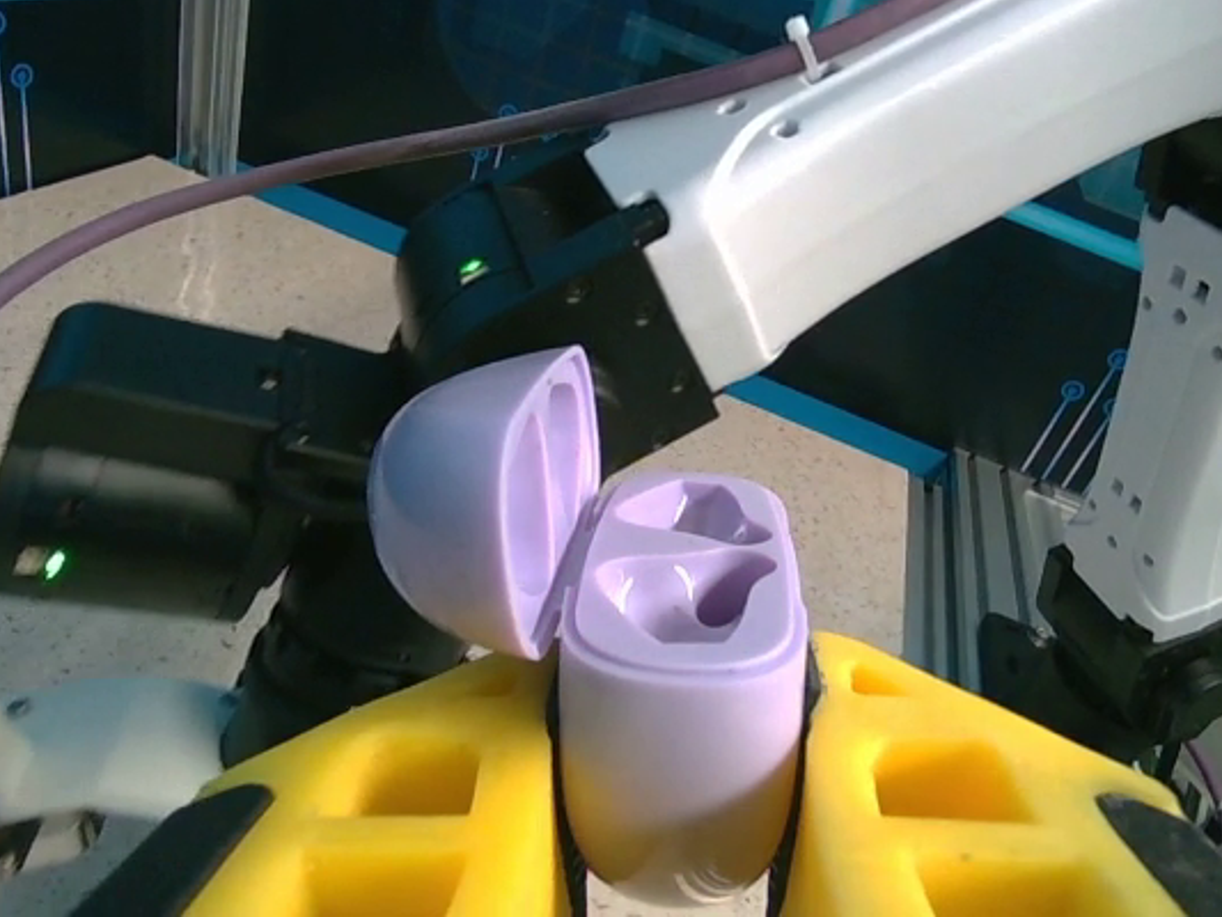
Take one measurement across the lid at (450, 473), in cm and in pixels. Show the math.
Actual span ≈ 2.1 cm
Edge pixels: (377, 451), (581, 513)
Apparent span = √((581 - 377)² + (513 - 451)²) = 213 px
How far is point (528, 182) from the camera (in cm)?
22.4
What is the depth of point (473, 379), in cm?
8.5
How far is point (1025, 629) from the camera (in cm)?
56.8
